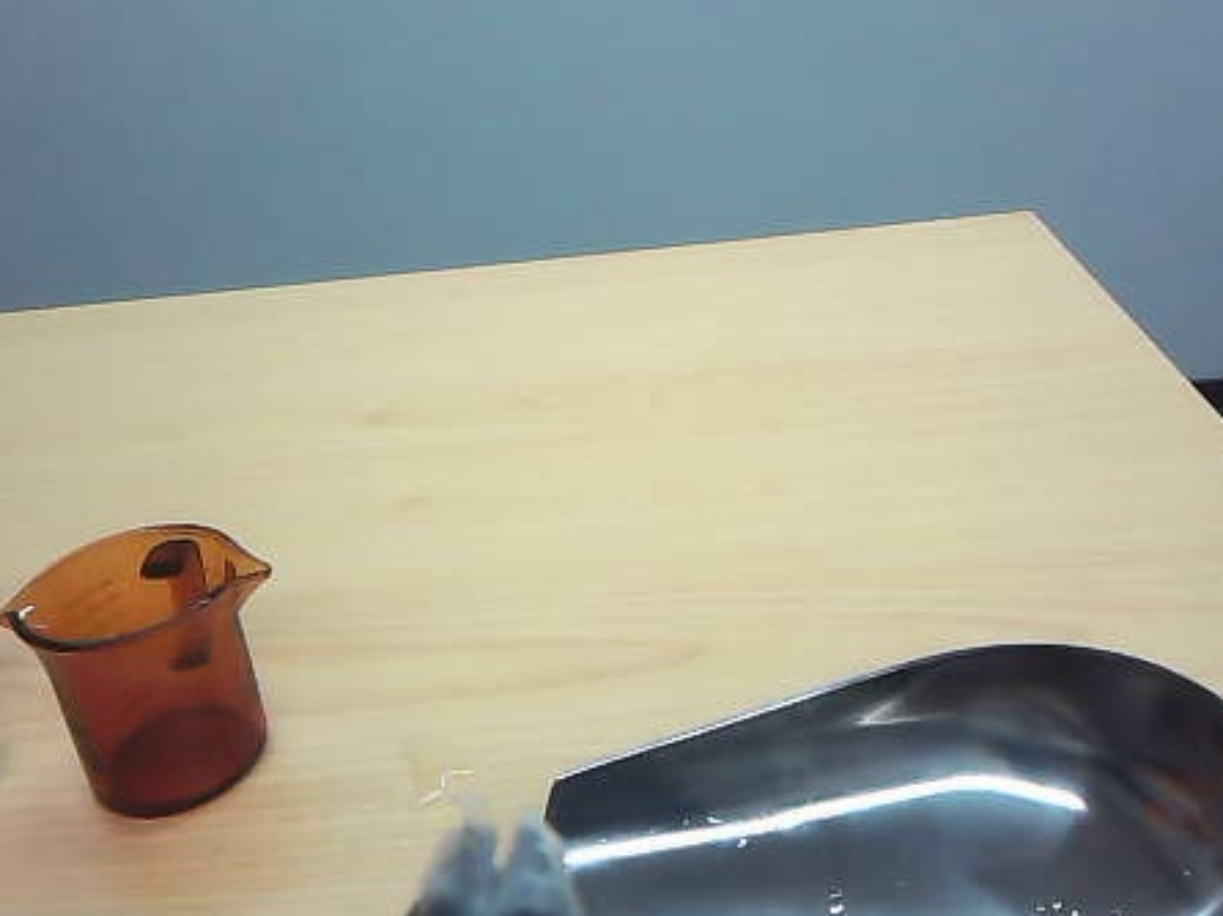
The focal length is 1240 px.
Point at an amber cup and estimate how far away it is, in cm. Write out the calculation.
Pixel: (157, 719)
Edge pixels: (102, 539), (238, 780)
Size in pixels = √((238 − 102)² + (780 − 539)²) = 277 px
Real size ≈ 8.0 cm
Depth = focal length × real size ÷ size in pixels = 1240 × 8.0 ÷ 277 = 35.8 cm
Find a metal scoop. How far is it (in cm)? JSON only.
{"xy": [1010, 835], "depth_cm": 28.6}
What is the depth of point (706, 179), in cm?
184.0
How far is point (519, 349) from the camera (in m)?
0.619
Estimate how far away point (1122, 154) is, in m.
1.884
